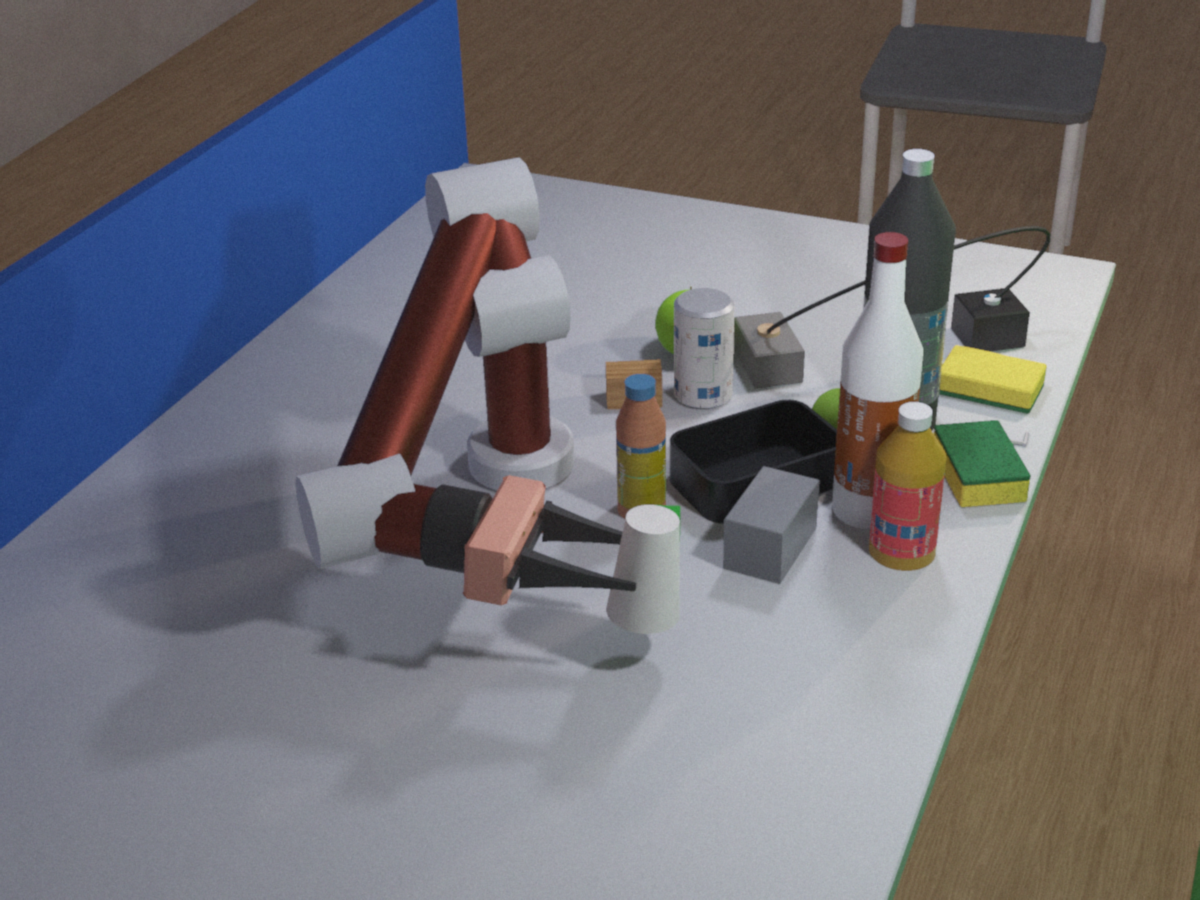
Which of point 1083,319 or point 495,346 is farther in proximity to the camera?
point 1083,319

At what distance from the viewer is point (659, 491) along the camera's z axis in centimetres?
164.7

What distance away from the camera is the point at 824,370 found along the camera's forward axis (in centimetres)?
190.2

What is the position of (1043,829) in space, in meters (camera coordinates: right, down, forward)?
(0.588, 0.504, 2.183)

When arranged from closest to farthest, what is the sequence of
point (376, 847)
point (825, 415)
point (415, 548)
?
point (376, 847) → point (415, 548) → point (825, 415)

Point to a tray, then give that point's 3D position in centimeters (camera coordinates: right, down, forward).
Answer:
(748, 452), at (15.9, 0.3, 175.7)

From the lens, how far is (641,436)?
5.257 feet

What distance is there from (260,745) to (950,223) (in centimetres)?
84.5

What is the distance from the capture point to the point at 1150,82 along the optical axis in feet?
14.468

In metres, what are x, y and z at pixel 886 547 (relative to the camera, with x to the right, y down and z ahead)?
(0.275, 0.093, 1.577)

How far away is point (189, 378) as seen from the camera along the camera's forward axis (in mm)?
1891

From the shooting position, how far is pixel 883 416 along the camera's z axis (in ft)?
5.140

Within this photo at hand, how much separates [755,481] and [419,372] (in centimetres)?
34.6

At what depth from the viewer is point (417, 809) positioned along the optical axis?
4.382 ft

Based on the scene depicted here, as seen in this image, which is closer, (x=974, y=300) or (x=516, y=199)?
(x=516, y=199)

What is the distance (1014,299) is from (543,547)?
2.223 feet

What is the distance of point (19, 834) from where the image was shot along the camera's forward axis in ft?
4.342

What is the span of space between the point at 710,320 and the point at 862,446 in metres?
0.263
